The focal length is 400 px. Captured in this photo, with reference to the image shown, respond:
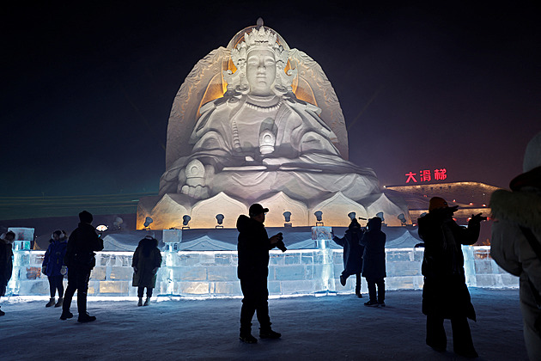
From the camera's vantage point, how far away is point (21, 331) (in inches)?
150

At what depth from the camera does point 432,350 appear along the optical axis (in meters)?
2.79

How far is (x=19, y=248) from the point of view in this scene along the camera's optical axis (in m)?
6.82

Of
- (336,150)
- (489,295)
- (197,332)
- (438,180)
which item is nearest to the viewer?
(197,332)

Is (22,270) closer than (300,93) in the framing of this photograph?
Yes

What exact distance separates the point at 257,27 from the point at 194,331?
1093 centimetres

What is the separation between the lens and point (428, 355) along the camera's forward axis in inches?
105

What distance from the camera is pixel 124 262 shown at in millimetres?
6516

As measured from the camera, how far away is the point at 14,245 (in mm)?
6797

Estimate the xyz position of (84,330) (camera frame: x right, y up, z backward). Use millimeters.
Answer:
(-1781, -1436, -3787)

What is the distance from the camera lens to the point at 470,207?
18844 mm

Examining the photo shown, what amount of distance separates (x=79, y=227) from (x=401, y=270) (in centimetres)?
527

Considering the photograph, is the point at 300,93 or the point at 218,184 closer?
the point at 218,184

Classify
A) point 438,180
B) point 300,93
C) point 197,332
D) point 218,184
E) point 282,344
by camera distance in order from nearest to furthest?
1. point 282,344
2. point 197,332
3. point 218,184
4. point 300,93
5. point 438,180

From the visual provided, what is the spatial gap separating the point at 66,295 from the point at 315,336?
291 cm

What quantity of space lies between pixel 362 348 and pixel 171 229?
168 inches

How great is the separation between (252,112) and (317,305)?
7635 mm

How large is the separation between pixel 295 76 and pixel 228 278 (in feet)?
29.9

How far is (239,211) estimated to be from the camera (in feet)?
31.7

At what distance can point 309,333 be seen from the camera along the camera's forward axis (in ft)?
11.2

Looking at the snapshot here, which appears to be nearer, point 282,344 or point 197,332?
point 282,344

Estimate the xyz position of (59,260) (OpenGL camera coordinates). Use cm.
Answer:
(-304, -114, -570)

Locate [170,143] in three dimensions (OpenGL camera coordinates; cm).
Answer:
(-325, 118, -1283)
